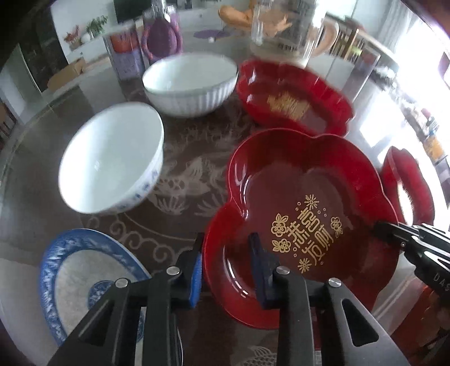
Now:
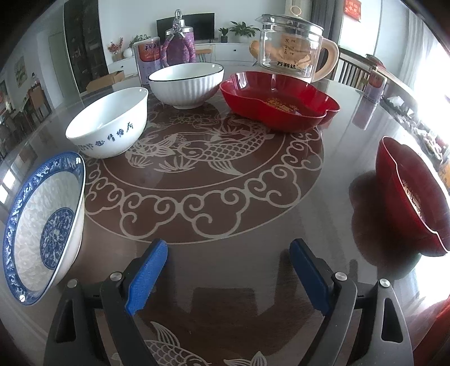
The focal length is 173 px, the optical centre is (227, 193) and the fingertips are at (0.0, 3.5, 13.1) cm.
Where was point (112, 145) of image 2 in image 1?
[136, 201]
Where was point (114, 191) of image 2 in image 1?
[158, 249]
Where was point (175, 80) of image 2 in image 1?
[187, 92]
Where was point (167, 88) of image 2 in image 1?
[177, 102]
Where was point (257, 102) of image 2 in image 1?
[281, 117]
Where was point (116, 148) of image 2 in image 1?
[139, 200]
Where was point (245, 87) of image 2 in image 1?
[254, 80]
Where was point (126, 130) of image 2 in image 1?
[151, 181]
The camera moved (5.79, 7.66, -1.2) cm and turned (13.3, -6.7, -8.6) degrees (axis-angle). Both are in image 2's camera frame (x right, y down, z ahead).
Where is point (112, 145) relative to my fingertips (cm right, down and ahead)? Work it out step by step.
Match in image 1: (136, 201)
Lens distortion: too large to triangulate
Estimated depth ≈ 14.6 cm
Right of the camera ≈ -11.9 cm
Down from the camera ≈ -4.9 cm
Offset = (right, down, depth) - fingertips = (-11.9, -4.9, 14.6) - (0.0, 3.5, 13.1) = (-11.9, -8.4, 1.5) cm
Between the fingers? no
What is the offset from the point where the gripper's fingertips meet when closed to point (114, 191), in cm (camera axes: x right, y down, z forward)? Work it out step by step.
Match in image 1: (158, 249)
Lens distortion: significant, but it mostly cancels in the depth
Without the rotation = (158, 249) rotated by (-13.3, 6.7, 8.6) degrees = (164, 283)
Disparity in y = 283 - 191 = 92 px
Pixels from centre = 283 - 193 = 90 px
Depth = (focal length · move down - pixels from centre · move ahead) / disparity = (173 · 7.66 - 90 · (-1.2)) / 92 = (1325.18 - (-108)) / 92 = 1433.18 / 92 = 15.6 cm
Right of the camera ≈ -12.0 cm
Down from the camera ≈ -0.2 cm
Offset = (right, down, depth) - fingertips = (-12.0, -0.2, 15.6) - (0.0, 3.5, 13.1) = (-12.0, -3.7, 2.5) cm
Between the fingers? no
